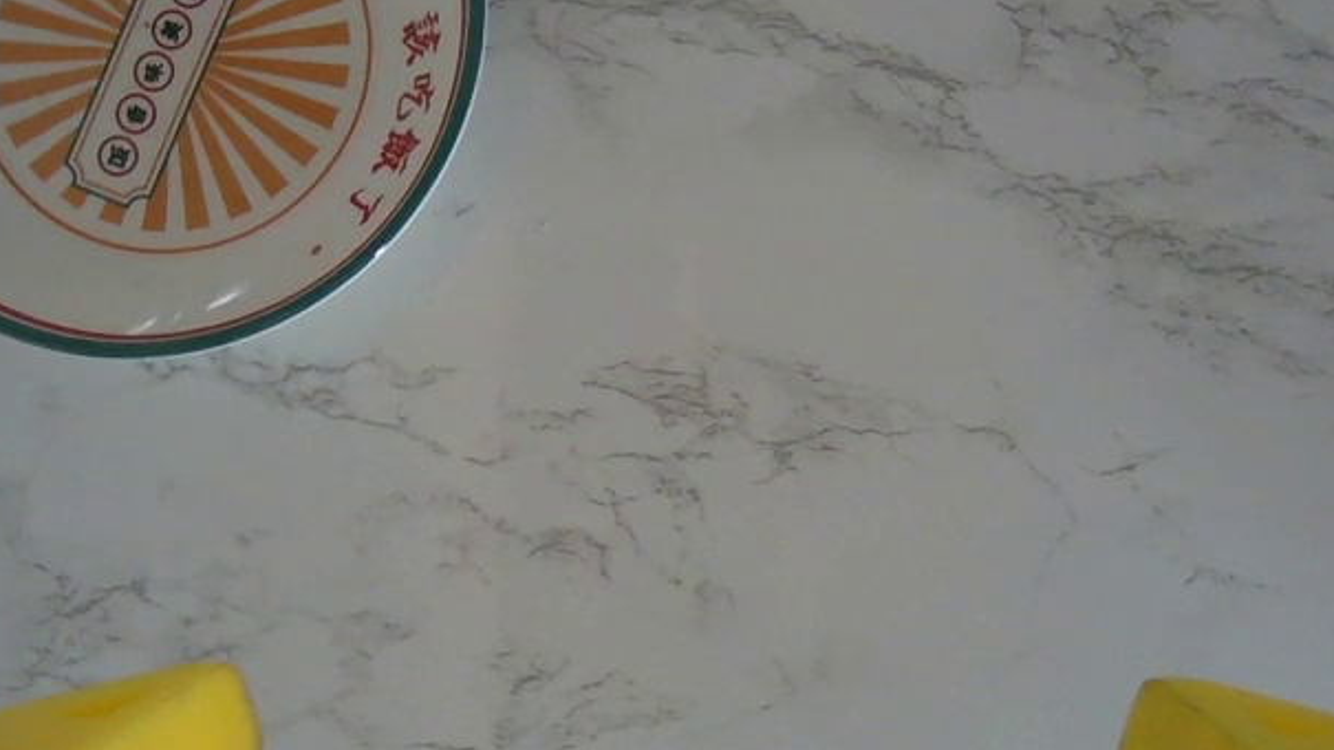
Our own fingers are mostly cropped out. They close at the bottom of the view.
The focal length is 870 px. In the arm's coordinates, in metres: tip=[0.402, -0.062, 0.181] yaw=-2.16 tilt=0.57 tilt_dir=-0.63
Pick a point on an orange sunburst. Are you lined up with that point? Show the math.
Orange sunburst: at (234, 106)
Going straight down, the gripper lands at: (680, 577)
Gap right in the image ≈ -0.139 m
Gap up in the image ≈ 0.144 m
Image right, in the arm's axes = (cos(yaw), sin(yaw)) = (cos(-2.16), sin(-2.16)) = (-0.556, -0.831)
Image up, in the arm's axes = (-sin(yaw), cos(yaw)) = (0.831, -0.556)
Move = gap right × image right + gap up × image up = -0.139 × (-0.556, -0.831) + 0.144 × (0.831, -0.556) = (0.197, 0.035) m
New position = tip + move = (0.402, -0.062) + (0.197, 0.035) = (0.599, -0.027) m
Length of the move = √(0.197² + 0.035²) = 0.200 m
Lined up (within 0.02 m)? 0.200 ≥ 0.02, so no
